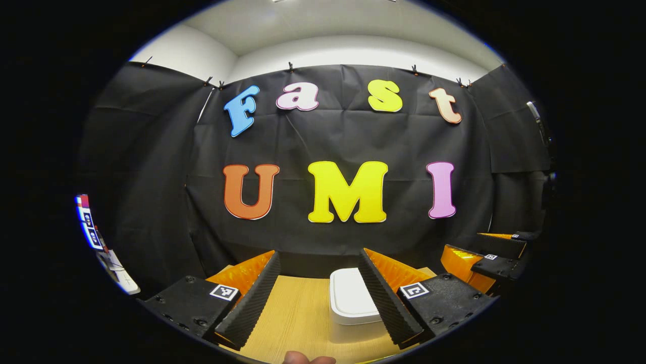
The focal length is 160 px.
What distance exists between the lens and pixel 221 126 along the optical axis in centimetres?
75.2

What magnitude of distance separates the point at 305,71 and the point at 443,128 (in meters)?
0.858

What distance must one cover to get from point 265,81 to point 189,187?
2.848 feet

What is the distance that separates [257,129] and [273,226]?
0.569 metres

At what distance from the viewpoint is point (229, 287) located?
0.063 meters

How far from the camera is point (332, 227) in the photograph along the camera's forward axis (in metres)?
0.719

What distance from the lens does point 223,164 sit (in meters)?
0.753

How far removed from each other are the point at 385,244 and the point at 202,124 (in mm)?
1295

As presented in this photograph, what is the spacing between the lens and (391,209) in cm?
69.5

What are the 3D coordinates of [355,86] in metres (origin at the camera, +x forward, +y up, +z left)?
(0.736, 0.624, -0.174)

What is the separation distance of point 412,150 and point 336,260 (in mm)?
705

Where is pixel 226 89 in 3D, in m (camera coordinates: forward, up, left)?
(0.754, 0.720, 0.650)

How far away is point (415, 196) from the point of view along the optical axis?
657 millimetres

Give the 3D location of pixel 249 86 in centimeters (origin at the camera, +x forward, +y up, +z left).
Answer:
(75.5, 69.5, 46.6)

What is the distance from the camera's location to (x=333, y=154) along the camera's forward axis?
2.414 ft

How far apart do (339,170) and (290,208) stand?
0.305m

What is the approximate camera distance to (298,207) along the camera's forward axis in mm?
743

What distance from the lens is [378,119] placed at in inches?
28.35
